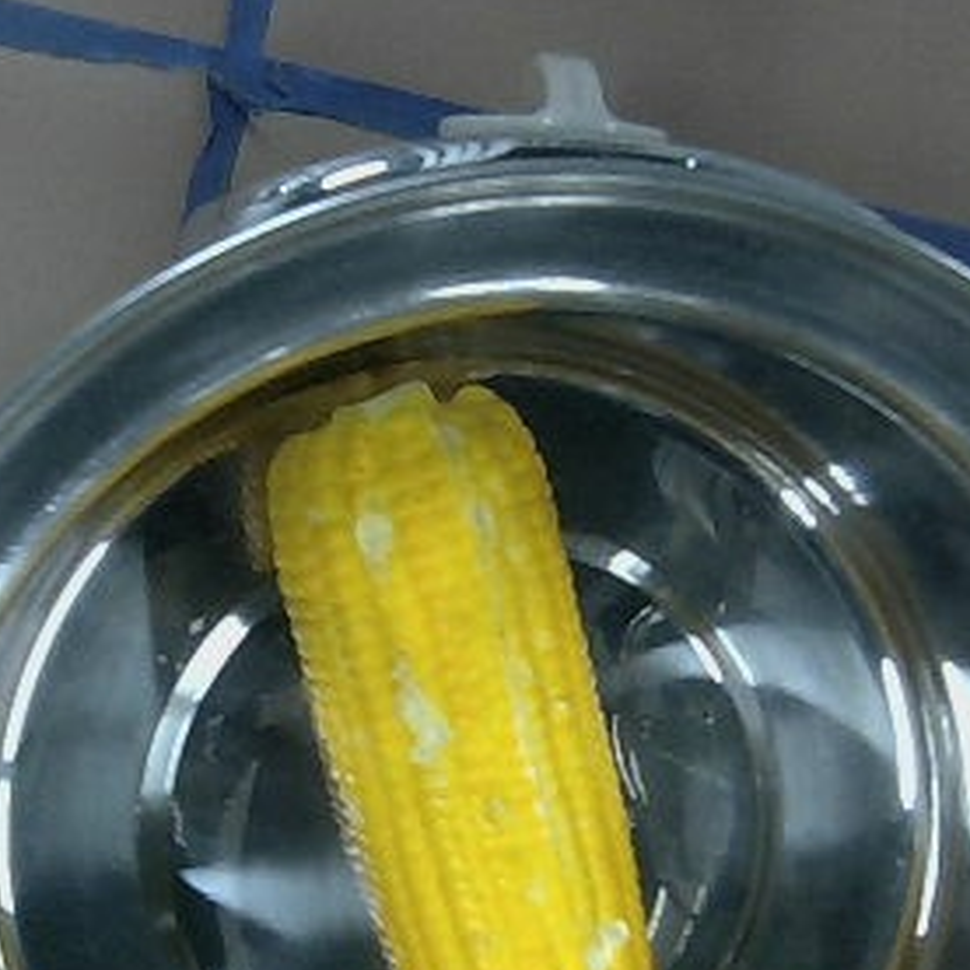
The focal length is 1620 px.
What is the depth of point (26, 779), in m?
0.316
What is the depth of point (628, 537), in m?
0.323
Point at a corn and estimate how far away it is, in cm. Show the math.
Position in the image: (411, 509)
Opposite edges: (371, 900), (625, 833)
Size in the image = sqrt((625 - 371)^2 + (900 - 833)^2) = 263 px
True size ≈ 4.8 cm
Depth = focal length * true size / size in the image = 1620 * 4.8 / 263 = 29.6 cm
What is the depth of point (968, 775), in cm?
31.1
